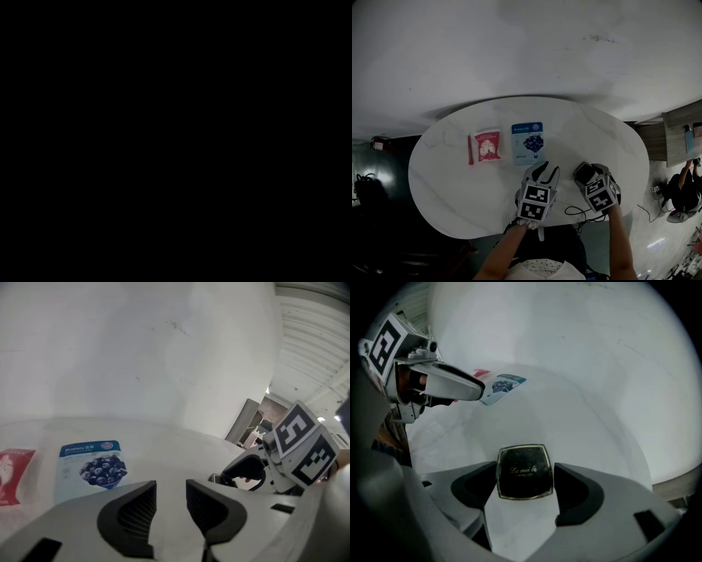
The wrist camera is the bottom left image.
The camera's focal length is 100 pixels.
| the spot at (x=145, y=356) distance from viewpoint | 9.9 in |
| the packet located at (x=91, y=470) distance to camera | 4.5 in |
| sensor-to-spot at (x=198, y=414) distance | 20.1 in |
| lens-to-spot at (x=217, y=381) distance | 18.7 in |
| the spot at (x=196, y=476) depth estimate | 7.7 in |
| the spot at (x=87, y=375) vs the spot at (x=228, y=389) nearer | the spot at (x=87, y=375) |
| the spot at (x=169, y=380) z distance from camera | 13.1 in |
